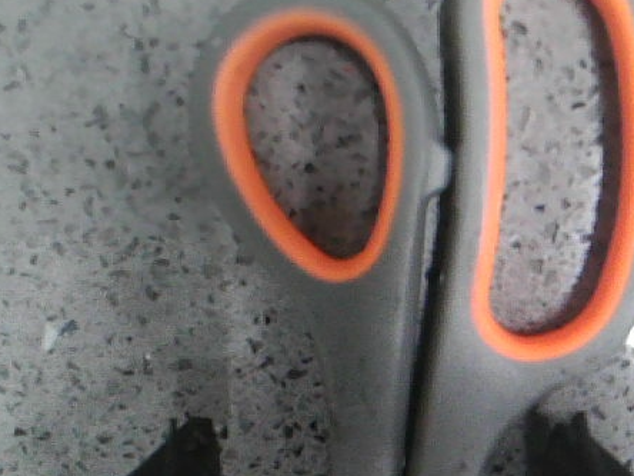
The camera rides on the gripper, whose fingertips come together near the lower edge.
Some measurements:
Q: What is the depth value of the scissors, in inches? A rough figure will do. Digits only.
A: 5
